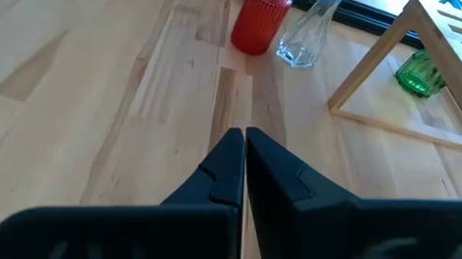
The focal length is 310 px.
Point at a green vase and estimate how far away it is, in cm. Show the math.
Pixel: (418, 76)
Opposite edges: (407, 59), (430, 96)
Span in the image = sqrt((430 - 407)**2 + (96 - 59)**2) = 44 px
True span ~ 6.7 cm
Depth = focal length * true span / span in the image = 310 * 6.7 / 44 = 47.2 cm
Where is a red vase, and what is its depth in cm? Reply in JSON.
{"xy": [268, 1], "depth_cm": 40.0}
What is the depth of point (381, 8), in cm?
67.2
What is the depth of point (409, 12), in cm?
30.5
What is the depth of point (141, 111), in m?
0.32
